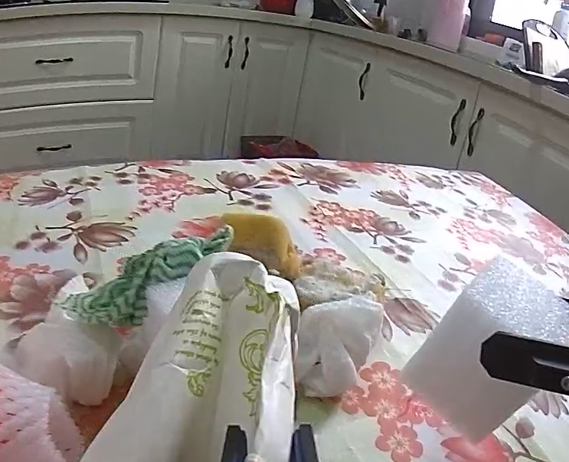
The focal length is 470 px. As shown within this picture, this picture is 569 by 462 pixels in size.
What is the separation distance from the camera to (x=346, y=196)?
0.562 metres

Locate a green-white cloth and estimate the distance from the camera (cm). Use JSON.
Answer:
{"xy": [148, 277], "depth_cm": 22.9}

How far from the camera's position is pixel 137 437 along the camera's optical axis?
0.112m

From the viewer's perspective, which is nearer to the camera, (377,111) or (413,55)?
(413,55)

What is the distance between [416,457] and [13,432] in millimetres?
212

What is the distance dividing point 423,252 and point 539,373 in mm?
328

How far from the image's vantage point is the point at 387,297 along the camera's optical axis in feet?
1.248

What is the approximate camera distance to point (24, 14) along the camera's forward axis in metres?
1.303

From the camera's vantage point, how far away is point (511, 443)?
10.20 inches

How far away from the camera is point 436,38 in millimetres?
1795

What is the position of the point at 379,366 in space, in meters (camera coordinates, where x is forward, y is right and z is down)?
(0.303, 0.064, 0.089)

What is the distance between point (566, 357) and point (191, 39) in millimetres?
1716

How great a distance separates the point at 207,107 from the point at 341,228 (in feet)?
4.678

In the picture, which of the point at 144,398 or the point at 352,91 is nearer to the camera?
the point at 144,398

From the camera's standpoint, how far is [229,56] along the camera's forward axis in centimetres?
171.6

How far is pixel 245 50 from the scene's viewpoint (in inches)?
68.01

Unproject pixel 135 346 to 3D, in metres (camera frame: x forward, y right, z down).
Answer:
(0.230, -0.077, 0.058)

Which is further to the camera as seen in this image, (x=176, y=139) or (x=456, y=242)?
(x=176, y=139)
